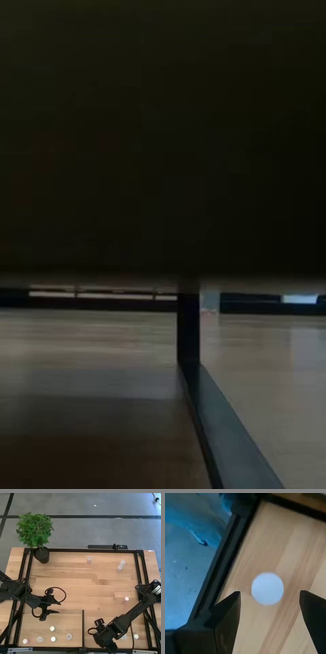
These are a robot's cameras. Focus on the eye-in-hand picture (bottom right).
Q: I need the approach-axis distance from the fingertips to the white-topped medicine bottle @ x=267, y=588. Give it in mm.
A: 8 millimetres.
